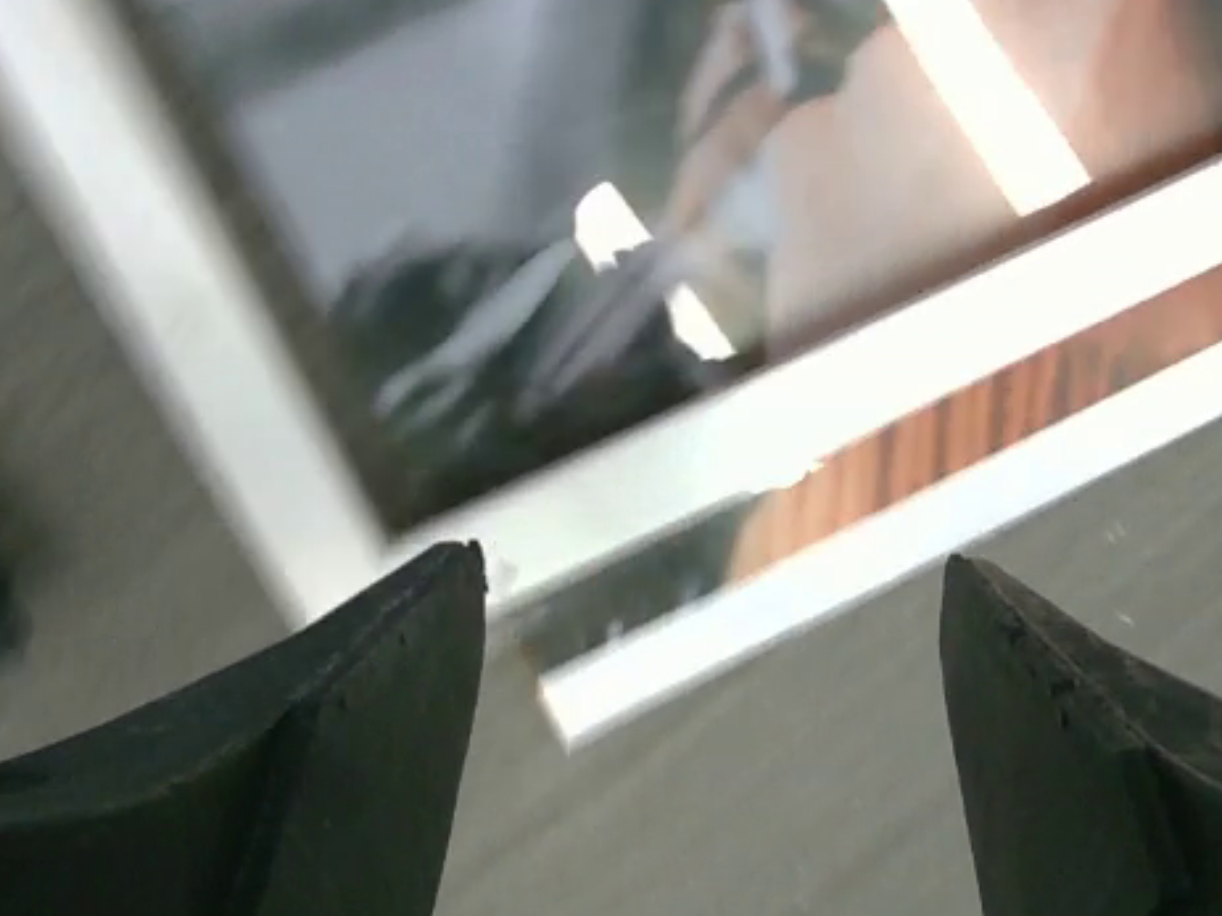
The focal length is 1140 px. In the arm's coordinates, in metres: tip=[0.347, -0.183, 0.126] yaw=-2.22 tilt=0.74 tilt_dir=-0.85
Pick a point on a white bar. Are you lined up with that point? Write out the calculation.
White bar: at (632, 677)
Spot straight below the gripper: (642, 465)
Gap right in the image ≈ 0.000 m
Gap up in the image ≈ -0.053 m
Image right, in the arm's axes = (cos(yaw), sin(yaw)) = (cos(-2.22), sin(-2.22)) = (-0.605, -0.797)
Image up, in the arm's axes = (-sin(yaw), cos(yaw)) = (0.797, -0.605)
Move = gap right × image right + gap up × image up = 0.000 × (-0.605, -0.797) + (-0.053) × (0.797, -0.605) = (-0.042, 0.032) m
Target = tip + move = (0.347, -0.183) + (-0.042, 0.032) = (0.305, -0.151) m
Distance to move = √((-0.042)² + 0.032²) = 0.053 m
Lined up (within 0.02 m)? 0.053 ≥ 0.02, so no
